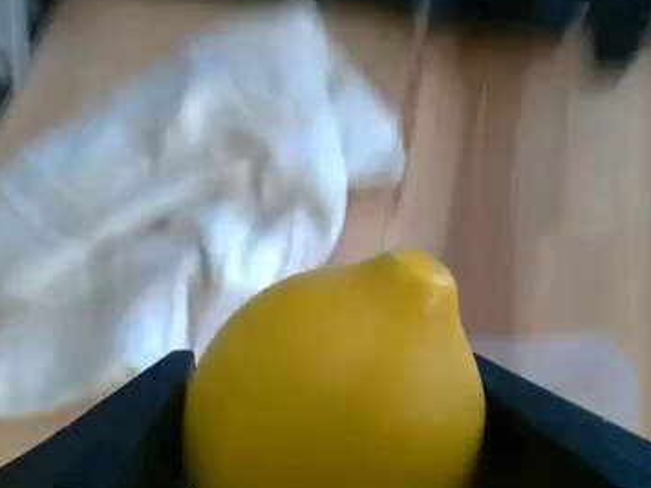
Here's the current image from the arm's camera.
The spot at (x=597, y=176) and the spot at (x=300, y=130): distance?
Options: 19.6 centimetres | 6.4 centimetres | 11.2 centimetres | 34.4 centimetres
19.6 centimetres
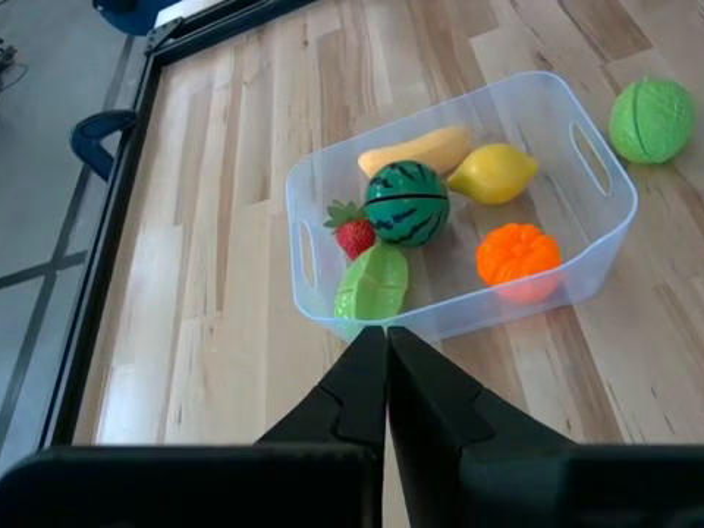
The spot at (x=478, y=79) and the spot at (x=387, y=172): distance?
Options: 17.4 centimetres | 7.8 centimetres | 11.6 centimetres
17.4 centimetres
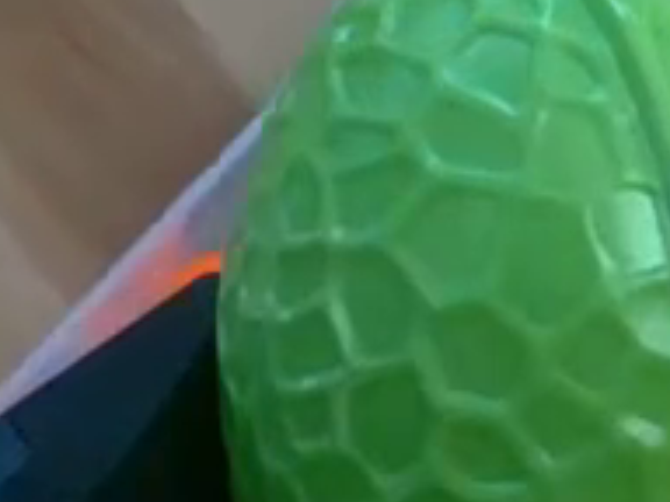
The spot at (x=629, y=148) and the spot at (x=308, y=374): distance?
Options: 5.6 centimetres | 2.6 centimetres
2.6 centimetres
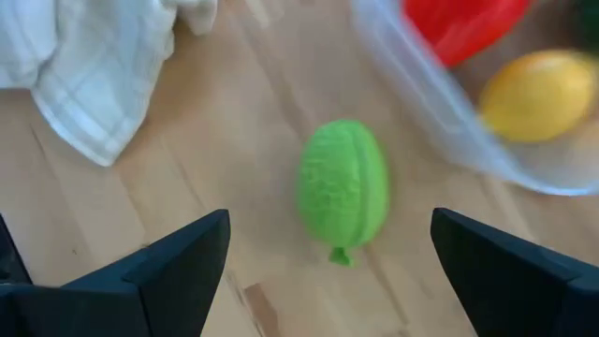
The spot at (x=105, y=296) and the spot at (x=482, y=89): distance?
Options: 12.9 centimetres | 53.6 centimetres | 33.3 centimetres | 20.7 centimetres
20.7 centimetres
